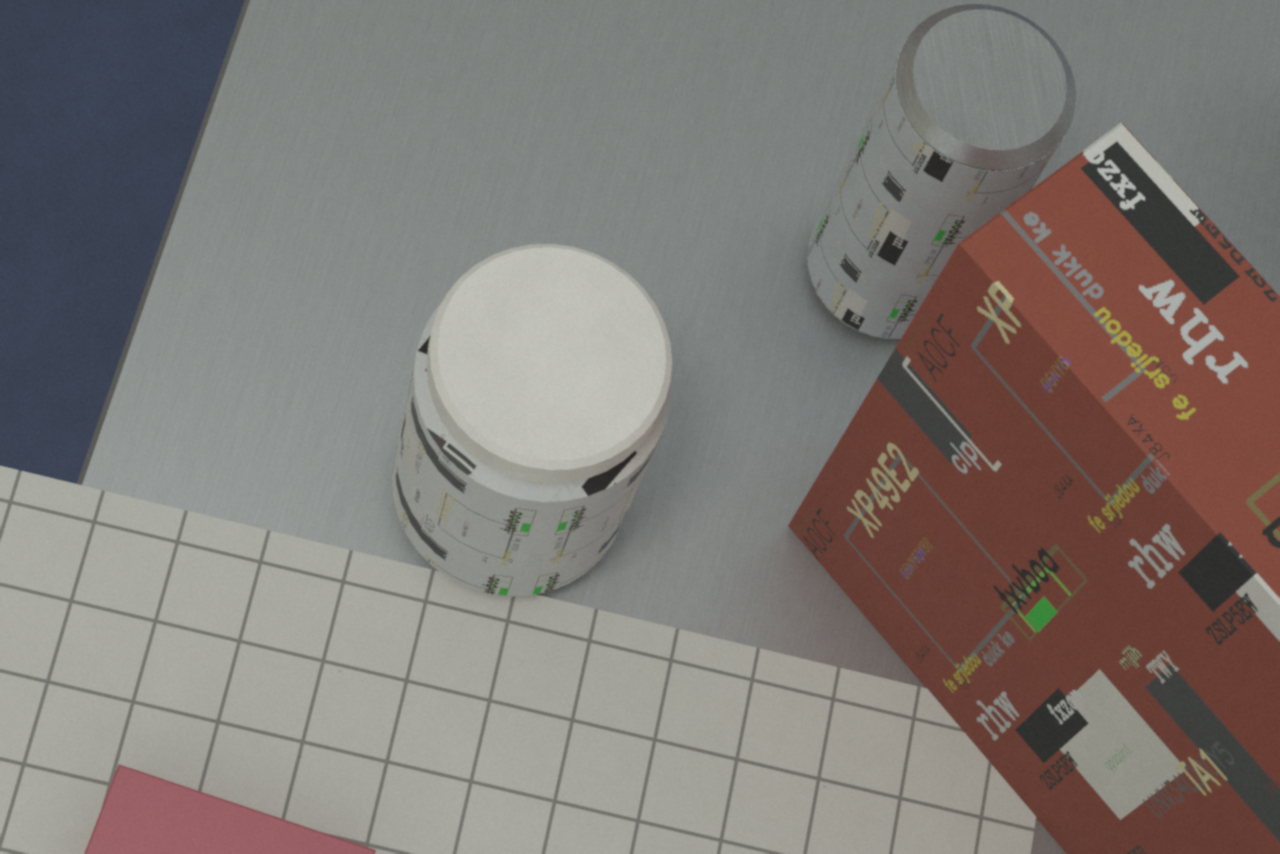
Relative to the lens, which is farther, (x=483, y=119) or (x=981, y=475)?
(x=483, y=119)

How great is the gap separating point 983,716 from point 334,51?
301 mm

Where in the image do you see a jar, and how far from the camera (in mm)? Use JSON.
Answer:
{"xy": [530, 418], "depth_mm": 794}

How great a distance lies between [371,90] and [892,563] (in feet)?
0.775

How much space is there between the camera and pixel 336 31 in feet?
3.136

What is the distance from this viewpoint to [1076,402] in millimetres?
717

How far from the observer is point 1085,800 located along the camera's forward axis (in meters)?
0.857

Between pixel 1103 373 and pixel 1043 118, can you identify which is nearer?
pixel 1103 373

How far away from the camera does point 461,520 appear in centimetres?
83.9

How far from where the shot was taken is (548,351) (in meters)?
0.802

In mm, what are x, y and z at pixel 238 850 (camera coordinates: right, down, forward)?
(-114, 120, 826)

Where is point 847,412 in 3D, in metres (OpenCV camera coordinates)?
(0.066, -0.005, 0.935)

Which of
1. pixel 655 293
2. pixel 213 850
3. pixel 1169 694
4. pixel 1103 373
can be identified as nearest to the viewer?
pixel 1103 373

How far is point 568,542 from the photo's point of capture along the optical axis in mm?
847

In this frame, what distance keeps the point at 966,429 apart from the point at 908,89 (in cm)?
11.0

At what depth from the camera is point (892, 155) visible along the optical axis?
2.778ft

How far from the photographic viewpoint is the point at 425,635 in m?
0.886

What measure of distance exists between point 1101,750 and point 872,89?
260 millimetres
